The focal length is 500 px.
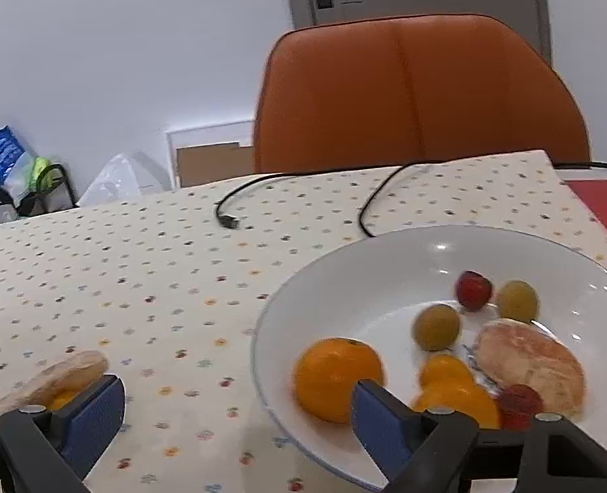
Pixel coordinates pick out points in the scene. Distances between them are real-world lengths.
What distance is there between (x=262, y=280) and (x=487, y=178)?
10.16 inches

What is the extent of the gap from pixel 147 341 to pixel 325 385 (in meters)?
0.151

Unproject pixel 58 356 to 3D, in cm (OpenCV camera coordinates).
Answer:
(-16.8, 7.6, 30.8)

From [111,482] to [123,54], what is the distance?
67.53 inches

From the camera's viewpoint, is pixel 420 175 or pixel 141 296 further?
pixel 420 175

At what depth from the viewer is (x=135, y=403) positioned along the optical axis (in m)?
0.262

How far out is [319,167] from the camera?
0.593 meters

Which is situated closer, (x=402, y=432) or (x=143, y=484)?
(x=402, y=432)

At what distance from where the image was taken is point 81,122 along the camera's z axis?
5.721 feet

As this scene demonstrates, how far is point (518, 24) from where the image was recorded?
4.795 feet

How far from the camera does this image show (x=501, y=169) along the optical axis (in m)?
0.486

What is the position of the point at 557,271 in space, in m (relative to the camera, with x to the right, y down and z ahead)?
(0.153, 0.013, 0.270)

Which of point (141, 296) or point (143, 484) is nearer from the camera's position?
point (143, 484)

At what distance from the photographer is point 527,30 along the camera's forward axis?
4.815 ft

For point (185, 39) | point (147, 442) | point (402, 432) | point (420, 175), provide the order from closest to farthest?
point (402, 432), point (147, 442), point (420, 175), point (185, 39)

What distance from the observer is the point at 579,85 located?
1.326 metres

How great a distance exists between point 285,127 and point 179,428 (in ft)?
1.370

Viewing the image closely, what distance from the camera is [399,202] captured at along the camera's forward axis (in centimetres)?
44.6

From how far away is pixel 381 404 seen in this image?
10.9 cm

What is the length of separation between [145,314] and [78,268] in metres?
0.126

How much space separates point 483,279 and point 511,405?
3.90 inches

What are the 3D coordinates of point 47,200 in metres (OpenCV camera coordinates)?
(-1.001, -0.189, 1.774)

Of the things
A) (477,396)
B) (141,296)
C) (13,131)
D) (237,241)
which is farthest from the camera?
(13,131)
